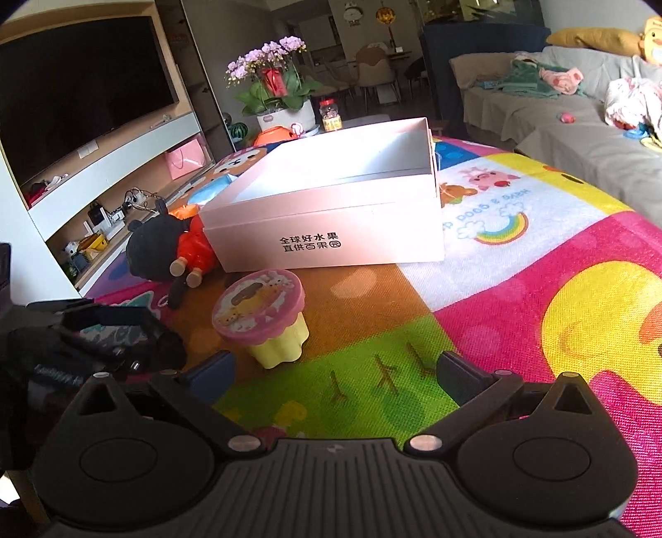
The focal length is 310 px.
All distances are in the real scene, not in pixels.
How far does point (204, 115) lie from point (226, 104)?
50.6 cm

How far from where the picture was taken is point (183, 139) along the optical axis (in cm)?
211.7

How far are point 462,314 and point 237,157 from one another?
1.995 feet

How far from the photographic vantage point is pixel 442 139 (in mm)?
437

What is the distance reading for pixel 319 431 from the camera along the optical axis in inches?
5.51

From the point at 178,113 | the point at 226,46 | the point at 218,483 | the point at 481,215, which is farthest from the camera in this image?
the point at 226,46

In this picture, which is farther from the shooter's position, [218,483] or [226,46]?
[226,46]

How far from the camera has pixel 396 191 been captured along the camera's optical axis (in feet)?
0.63

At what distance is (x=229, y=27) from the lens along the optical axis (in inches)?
109.45

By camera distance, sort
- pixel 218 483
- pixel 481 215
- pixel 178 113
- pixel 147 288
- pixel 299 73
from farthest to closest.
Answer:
pixel 178 113 > pixel 299 73 > pixel 147 288 > pixel 481 215 > pixel 218 483

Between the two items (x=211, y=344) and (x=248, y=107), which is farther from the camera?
(x=248, y=107)

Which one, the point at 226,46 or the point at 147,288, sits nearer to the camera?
the point at 147,288

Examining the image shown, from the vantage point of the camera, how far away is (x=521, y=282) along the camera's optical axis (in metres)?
0.18

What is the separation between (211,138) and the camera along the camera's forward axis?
2531 mm

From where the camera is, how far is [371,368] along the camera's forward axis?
16.3cm

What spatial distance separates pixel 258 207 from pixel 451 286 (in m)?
0.15

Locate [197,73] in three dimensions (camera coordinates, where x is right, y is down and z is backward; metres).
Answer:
(-1.309, -1.959, -2.231)

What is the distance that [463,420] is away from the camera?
63 mm

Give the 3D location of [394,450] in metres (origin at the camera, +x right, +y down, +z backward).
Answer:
(0.012, 0.034, -0.054)

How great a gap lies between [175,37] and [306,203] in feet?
10.01

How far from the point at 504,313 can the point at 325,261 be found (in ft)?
0.46

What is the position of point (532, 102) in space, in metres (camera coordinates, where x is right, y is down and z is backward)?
(0.776, -0.693, -0.878)

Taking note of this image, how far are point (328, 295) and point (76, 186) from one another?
189.5 centimetres
